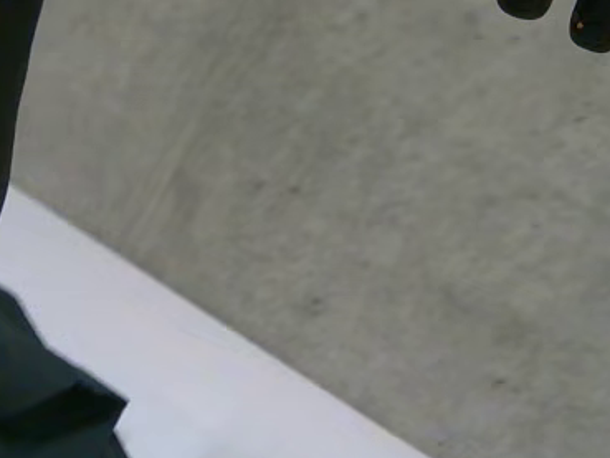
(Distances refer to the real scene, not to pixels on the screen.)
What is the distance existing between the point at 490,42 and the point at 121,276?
0.442 m

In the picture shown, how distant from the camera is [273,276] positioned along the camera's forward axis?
69.2 cm

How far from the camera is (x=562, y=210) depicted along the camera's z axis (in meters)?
0.606

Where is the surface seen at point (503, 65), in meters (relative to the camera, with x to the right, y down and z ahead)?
(0.186, -0.153, 0.597)

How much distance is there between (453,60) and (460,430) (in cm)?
37.2

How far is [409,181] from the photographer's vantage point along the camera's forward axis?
2.095 feet

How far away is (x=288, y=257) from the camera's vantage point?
684mm

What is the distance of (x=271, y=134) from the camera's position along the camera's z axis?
2.185 ft

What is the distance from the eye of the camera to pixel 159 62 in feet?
2.242

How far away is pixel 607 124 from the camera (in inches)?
22.93

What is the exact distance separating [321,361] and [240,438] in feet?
0.436

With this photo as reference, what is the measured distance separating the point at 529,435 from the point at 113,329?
423mm

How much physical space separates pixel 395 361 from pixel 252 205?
0.218 meters

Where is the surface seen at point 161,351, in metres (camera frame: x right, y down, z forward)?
(-0.138, 0.117, 0.637)

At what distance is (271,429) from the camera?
24.52 inches

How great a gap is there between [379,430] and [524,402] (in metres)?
0.150

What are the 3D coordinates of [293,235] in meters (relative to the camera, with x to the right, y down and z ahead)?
(-0.012, 0.006, 0.679)

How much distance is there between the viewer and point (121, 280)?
0.692 metres
